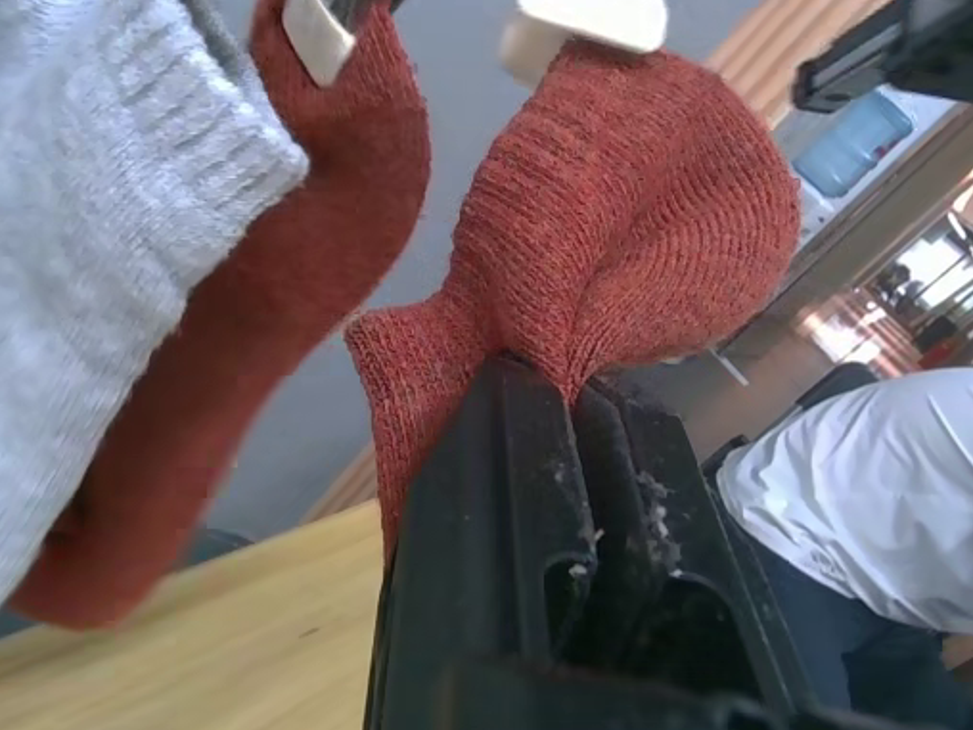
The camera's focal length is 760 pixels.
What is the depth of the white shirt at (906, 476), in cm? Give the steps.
Actual size ≈ 29.8 cm
Endpoints: (906, 376), (906, 621)
Size in the image = 621 - 376 = 245 px
Distance from the camera = focal length * actual size / size in the image = 760 * 29.8 / 245 = 92.4 cm
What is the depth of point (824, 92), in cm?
17.7
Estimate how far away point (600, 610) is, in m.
0.067
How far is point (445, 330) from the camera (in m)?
0.097
